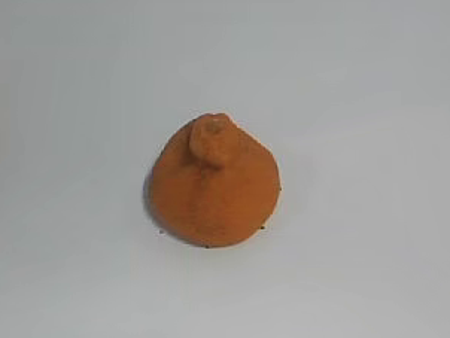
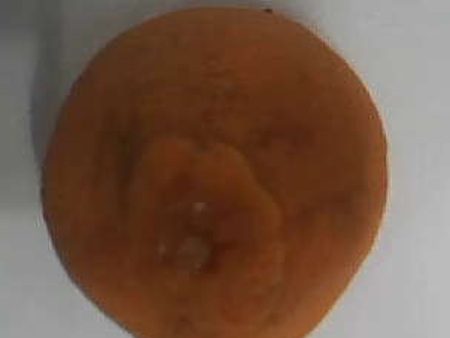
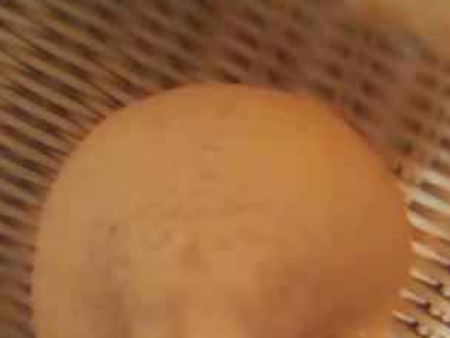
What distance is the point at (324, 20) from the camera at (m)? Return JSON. {"result_m": 0.157}
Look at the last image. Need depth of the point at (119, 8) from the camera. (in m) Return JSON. {"result_m": 0.161}
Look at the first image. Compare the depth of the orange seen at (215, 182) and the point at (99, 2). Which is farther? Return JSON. {"result": "point at (99, 2)"}
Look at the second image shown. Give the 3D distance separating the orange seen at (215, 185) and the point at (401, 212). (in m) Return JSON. {"result_m": 0.075}
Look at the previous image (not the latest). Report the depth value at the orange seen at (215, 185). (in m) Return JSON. {"result_m": 0.144}
